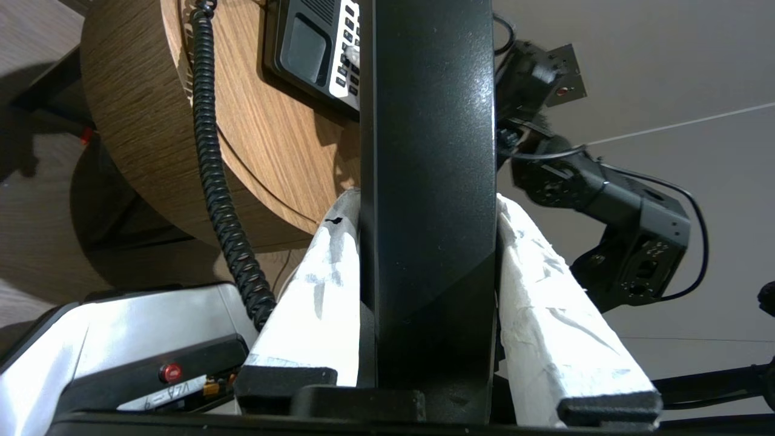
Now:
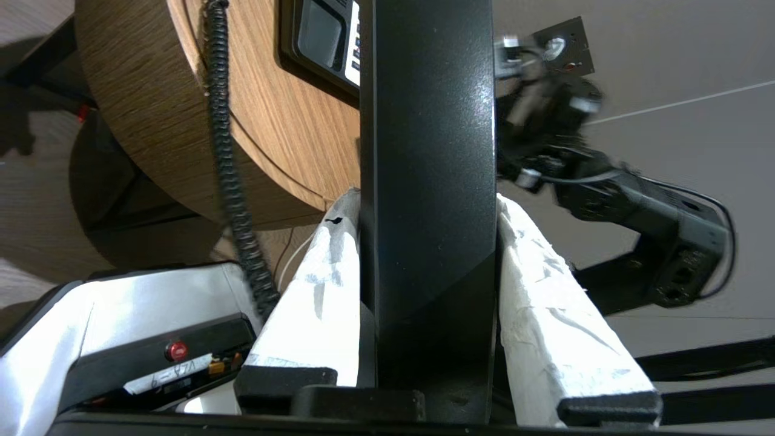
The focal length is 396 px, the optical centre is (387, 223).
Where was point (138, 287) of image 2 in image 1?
[134, 309]
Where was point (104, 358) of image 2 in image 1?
[97, 381]
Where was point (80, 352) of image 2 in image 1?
[73, 375]
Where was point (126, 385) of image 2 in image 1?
[119, 407]
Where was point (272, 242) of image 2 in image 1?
[270, 261]
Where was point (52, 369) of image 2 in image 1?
[45, 392]
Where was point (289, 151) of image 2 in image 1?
[283, 178]
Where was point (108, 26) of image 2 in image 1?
[111, 61]
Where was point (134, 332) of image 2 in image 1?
[129, 354]
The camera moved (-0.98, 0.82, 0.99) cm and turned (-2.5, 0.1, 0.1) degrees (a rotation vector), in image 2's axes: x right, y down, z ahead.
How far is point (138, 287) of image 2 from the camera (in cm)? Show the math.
In image 1: (134, 309)
Lens distortion: small
Without the rotation = (134, 309) rotated by (2.5, -0.1, -0.1) degrees = (135, 292)
Shift in y = 292 - 287 = 5 px, too small to triangulate
Estimated depth ≈ 59.3 cm
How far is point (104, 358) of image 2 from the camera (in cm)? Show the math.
In image 1: (97, 381)
Lens distortion: small
Without the rotation = (97, 381) rotated by (2.5, -0.1, -0.1) degrees = (101, 362)
Shift in y = 362 - 358 = 4 px, too small to triangulate
Estimated depth ≈ 54.3 cm
